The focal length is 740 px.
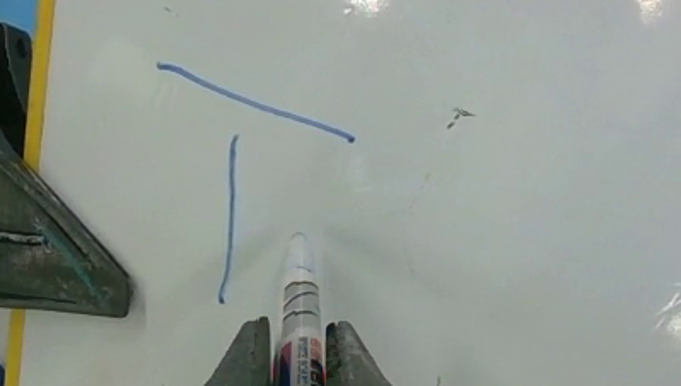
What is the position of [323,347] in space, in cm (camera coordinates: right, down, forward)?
(-0.3, 2.8, 13.1)

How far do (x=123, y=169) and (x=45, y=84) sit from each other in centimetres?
3.8

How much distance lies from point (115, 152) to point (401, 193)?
0.10 m

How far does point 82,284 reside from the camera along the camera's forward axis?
0.24 meters

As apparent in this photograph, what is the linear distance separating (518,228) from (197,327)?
11.3 cm

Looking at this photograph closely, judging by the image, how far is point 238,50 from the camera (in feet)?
0.73

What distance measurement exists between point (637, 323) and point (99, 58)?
0.18m

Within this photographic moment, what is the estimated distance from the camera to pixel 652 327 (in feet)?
0.68

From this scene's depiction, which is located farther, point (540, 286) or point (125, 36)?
point (125, 36)

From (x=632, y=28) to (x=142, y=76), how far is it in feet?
0.47

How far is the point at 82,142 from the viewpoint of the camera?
246mm

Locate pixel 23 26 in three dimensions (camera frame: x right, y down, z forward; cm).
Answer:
(-21.7, -11.3, 50.3)

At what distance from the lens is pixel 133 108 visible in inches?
9.38

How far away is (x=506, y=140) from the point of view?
0.20 metres

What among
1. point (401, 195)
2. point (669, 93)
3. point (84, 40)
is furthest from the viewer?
point (84, 40)

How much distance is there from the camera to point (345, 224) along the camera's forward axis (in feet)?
0.73

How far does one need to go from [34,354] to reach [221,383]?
21.1cm

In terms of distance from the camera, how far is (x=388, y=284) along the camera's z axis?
0.732ft

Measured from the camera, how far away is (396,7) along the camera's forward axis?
20.6 centimetres

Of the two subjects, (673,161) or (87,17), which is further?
(87,17)

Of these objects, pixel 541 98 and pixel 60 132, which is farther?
pixel 60 132

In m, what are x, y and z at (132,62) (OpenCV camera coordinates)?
(-0.066, -0.041, 0.235)

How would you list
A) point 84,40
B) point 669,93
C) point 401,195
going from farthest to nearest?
point 84,40 > point 401,195 > point 669,93
